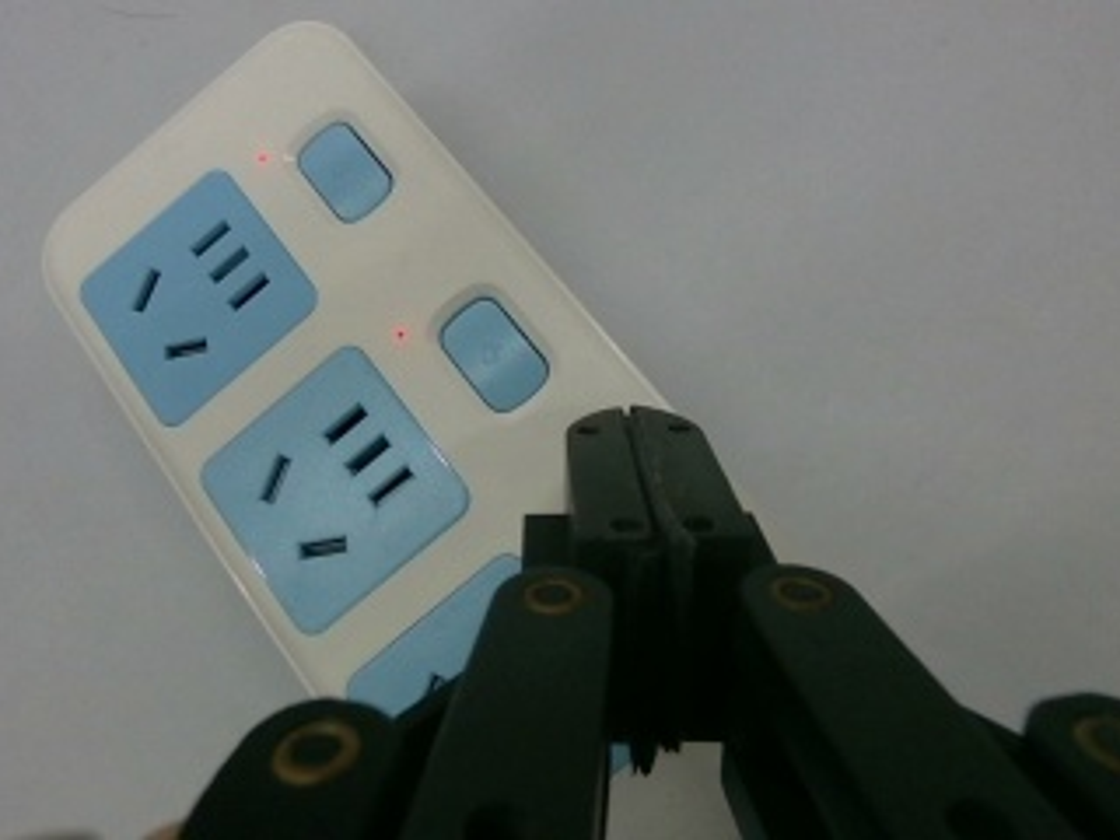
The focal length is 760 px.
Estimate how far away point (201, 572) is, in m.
0.151
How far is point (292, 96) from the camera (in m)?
0.132
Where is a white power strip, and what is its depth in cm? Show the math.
Pixel: (330, 383)
Endpoints: (187, 503), (510, 224)
Span in the image = √((510 - 187)² + (503 - 224)²) = 427 px
Actual span ≈ 6.9 cm
Depth = focal length × actual span / span in the image = 760 × 6.9 / 427 = 12.3 cm
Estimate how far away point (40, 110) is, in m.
0.175
